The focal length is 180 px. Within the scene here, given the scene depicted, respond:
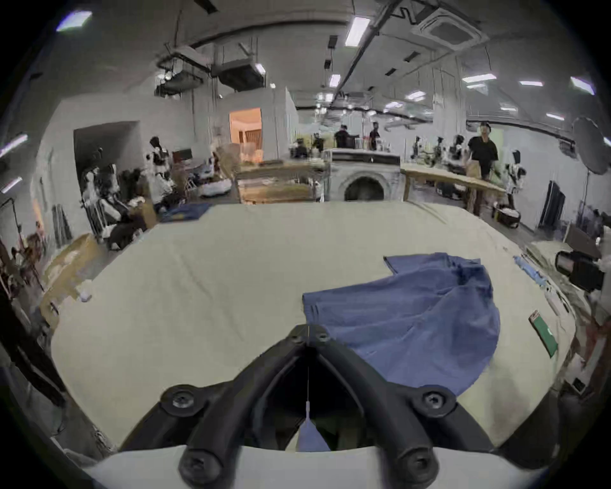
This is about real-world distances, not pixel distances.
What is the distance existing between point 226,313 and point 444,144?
19.676ft

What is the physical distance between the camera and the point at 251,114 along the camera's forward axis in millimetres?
4954

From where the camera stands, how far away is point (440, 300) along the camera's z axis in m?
0.327

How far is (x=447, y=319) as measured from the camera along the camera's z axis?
11.16 inches

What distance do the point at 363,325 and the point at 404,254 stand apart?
31.2cm

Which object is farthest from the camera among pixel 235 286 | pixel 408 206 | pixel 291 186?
pixel 291 186

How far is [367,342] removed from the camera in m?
0.274

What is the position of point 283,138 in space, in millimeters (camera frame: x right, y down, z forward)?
(-746, -3559, 5328)

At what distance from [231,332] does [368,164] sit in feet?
4.530

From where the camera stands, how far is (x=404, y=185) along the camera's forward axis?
4.458 feet

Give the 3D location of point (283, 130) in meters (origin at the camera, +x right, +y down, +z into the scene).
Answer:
(-0.730, -3.776, 5.196)

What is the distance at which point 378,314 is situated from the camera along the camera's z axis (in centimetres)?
32.2

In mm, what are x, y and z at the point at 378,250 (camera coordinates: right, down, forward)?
(228, 16, 537)

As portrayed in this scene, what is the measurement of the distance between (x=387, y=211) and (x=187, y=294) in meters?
0.896

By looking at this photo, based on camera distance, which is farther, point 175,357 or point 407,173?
point 407,173

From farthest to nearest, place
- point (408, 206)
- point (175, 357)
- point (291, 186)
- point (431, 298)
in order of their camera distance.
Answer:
point (291, 186)
point (408, 206)
point (431, 298)
point (175, 357)

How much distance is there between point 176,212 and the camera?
820mm

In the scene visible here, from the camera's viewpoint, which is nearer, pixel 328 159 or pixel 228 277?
pixel 228 277

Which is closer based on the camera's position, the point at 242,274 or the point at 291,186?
the point at 242,274

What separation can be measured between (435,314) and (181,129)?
6471 millimetres

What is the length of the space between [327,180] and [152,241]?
49.30 inches

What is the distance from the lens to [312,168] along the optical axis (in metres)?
1.387

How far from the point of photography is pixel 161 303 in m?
0.338
